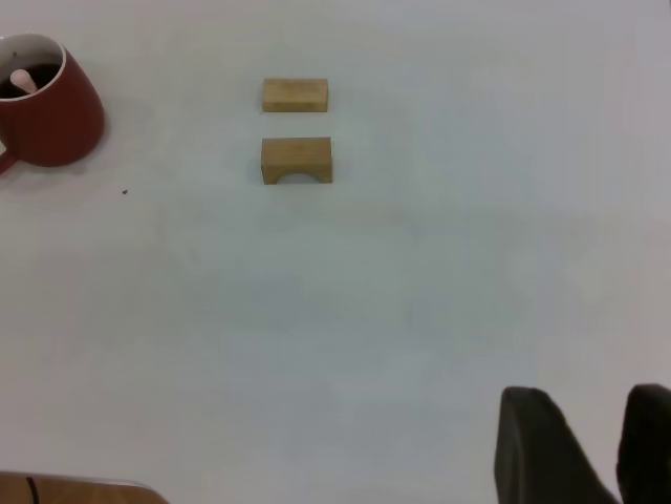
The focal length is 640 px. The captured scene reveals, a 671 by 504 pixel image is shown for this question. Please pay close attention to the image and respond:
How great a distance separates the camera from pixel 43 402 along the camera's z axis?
0.494 meters

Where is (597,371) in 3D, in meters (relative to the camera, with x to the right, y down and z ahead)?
(0.208, 0.089, 0.503)

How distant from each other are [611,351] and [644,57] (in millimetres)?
333

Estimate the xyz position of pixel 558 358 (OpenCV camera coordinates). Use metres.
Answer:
(0.180, 0.080, 0.507)

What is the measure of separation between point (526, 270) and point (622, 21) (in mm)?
330

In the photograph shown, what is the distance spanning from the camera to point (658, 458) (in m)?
0.112

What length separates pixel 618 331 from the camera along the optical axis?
518 mm

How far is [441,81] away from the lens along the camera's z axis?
0.647 meters

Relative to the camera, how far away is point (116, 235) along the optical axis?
56.5 centimetres

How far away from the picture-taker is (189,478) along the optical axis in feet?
1.531

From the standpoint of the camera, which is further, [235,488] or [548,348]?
[548,348]

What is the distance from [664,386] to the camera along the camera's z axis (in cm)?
49.6

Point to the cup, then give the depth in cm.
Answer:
(52, 122), 55.1 cm

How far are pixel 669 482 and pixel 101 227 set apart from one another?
0.531 meters

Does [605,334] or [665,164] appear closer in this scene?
[605,334]

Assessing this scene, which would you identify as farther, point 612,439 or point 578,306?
point 578,306

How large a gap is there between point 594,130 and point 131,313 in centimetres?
45.8

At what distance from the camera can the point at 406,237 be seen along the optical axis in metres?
0.561
